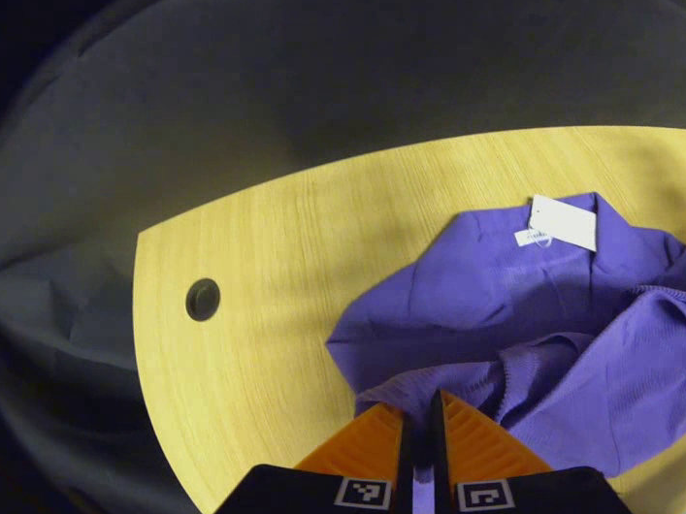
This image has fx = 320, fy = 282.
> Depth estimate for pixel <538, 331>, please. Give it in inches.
10.2
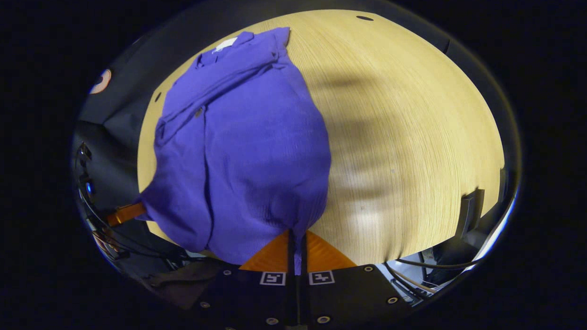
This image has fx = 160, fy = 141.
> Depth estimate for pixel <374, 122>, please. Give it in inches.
6.0
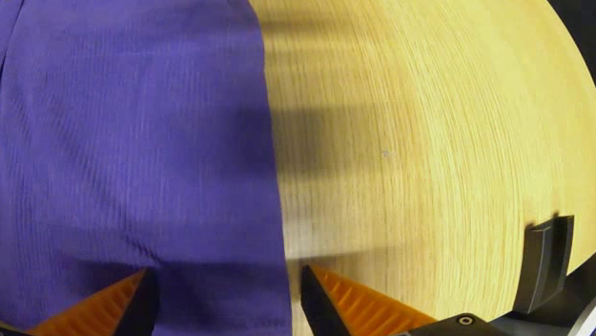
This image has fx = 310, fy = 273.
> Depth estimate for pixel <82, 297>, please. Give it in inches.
4.7
